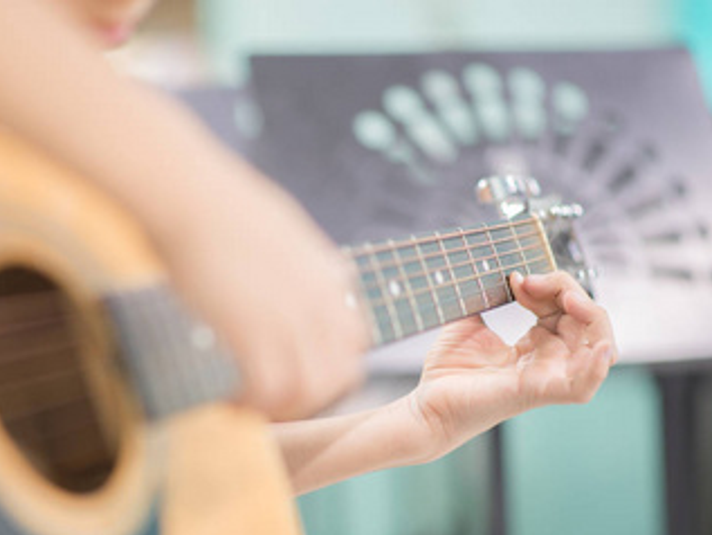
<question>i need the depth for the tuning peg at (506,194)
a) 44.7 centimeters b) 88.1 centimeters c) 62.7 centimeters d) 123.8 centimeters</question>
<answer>b</answer>
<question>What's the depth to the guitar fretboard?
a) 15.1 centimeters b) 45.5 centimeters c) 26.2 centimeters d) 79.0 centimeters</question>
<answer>d</answer>
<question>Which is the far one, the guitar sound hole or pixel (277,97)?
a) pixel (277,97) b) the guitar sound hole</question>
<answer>a</answer>
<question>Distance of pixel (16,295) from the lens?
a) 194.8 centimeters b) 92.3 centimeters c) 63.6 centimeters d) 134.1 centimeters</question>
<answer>c</answer>
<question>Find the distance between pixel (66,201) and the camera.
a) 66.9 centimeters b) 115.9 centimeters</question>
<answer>a</answer>
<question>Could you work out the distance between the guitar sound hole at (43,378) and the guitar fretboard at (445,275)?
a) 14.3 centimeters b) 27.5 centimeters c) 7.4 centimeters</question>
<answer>b</answer>
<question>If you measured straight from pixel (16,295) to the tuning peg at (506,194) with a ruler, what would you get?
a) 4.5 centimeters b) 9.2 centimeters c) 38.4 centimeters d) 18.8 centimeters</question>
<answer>c</answer>
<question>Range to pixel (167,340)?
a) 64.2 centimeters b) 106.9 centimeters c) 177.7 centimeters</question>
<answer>a</answer>
